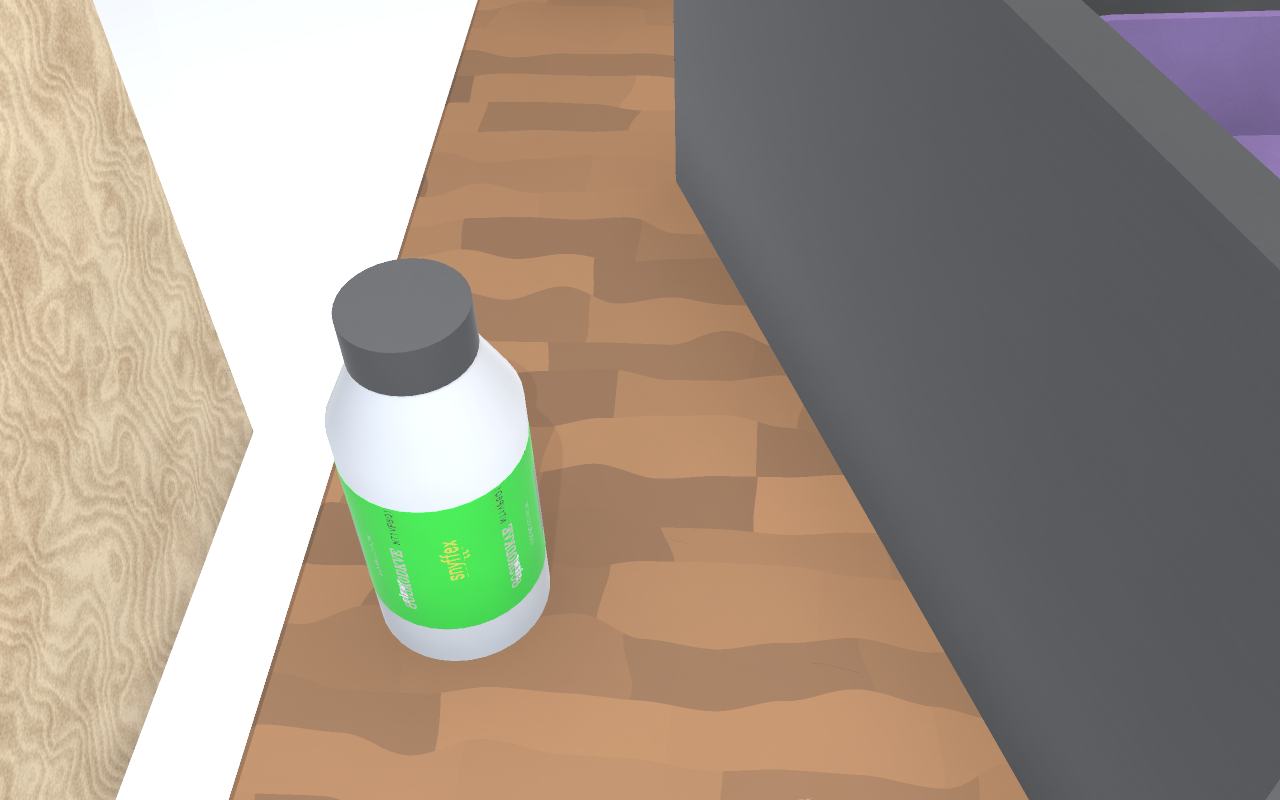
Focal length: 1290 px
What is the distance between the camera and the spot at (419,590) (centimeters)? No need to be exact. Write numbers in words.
Thirty-one centimetres.
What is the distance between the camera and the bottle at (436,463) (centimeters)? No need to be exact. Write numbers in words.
Twenty-eight centimetres.
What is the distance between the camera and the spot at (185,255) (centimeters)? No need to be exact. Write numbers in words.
One hundred six centimetres.
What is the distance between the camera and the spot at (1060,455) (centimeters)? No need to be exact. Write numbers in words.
Twenty-five centimetres.
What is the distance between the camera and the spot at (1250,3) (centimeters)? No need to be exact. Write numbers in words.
Forty-eight centimetres.
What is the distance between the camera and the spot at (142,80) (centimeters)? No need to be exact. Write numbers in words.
One hundred sixty-four centimetres.
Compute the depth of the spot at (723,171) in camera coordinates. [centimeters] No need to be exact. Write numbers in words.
Forty-one centimetres.
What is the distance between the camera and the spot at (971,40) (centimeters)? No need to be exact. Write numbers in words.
Twenty-four centimetres.
